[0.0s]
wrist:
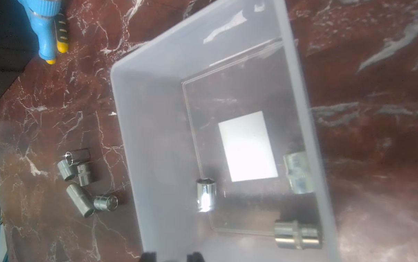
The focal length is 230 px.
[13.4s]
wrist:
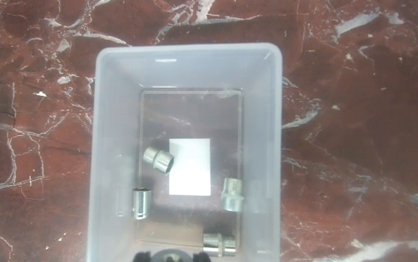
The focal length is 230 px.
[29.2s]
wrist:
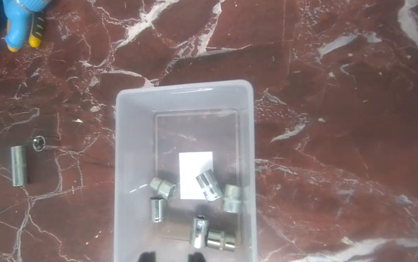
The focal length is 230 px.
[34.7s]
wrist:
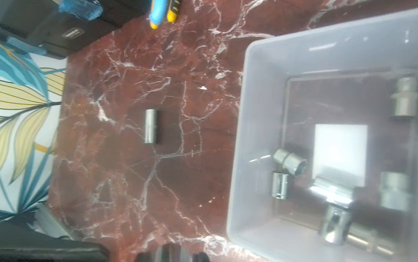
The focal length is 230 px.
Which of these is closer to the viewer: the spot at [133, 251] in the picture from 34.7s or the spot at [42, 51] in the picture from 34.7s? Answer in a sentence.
Of the spot at [133, 251] in the picture from 34.7s and the spot at [42, 51] in the picture from 34.7s, the lower depth value goes to the spot at [133, 251] in the picture from 34.7s.
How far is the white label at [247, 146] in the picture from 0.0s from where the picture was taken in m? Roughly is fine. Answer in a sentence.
The z-distance from the camera to the white label at [247, 146] in the picture from 0.0s is 0.19 meters.
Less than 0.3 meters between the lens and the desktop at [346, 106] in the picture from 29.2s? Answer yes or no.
Yes
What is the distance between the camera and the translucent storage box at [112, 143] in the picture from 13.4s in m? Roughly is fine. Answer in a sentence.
The translucent storage box at [112, 143] in the picture from 13.4s sits 0.15 meters from the camera.
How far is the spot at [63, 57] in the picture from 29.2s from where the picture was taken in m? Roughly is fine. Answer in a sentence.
Seen from the camera, the spot at [63, 57] in the picture from 29.2s lies at a depth of 0.28 meters.
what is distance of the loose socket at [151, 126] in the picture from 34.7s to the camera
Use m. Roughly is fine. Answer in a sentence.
From the look of it, the loose socket at [151, 126] in the picture from 34.7s is 0.34 meters from the camera.
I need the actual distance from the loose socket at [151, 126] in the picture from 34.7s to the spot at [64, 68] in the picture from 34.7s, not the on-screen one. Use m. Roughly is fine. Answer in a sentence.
distance from the loose socket at [151, 126] in the picture from 34.7s to the spot at [64, 68] in the picture from 34.7s is roughly 0.45 meters
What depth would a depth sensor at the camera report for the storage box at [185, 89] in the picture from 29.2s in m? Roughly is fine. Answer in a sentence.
From where the picture was taken, the storage box at [185, 89] in the picture from 29.2s is about 0.18 meters away.
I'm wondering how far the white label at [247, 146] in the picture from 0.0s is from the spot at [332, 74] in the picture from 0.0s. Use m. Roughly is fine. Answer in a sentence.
A string stretched from the spot at [332, 74] in the picture from 0.0s to the white label at [247, 146] in the picture from 0.0s would measure 0.07 meters.
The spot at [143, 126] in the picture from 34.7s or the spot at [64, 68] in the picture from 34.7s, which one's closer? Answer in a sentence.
Weighing the spot at [64, 68] in the picture from 34.7s against the spot at [143, 126] in the picture from 34.7s for camera distance, the nearer is the spot at [143, 126] in the picture from 34.7s.
